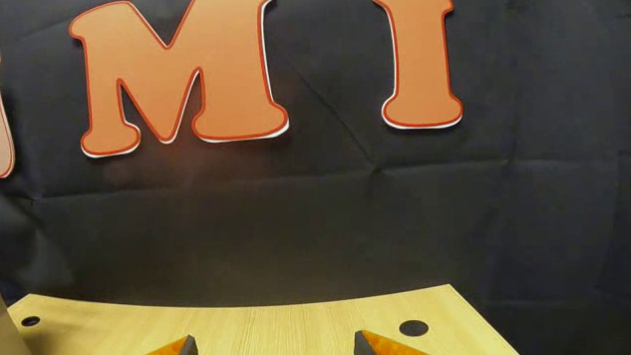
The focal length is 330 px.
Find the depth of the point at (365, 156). About 53.1 cm
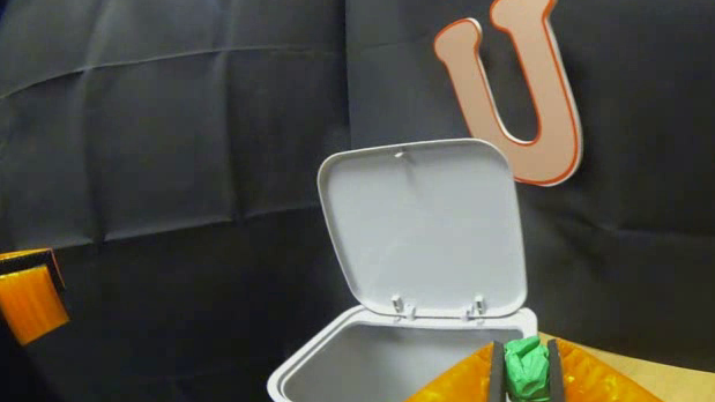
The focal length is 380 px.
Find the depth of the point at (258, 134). About 77.4 cm
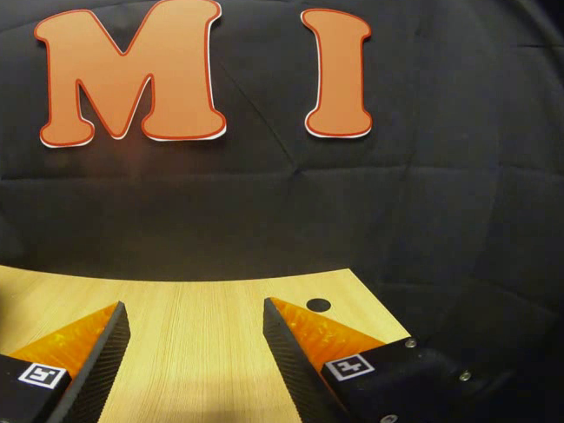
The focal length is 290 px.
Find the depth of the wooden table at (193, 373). About 36.0 cm
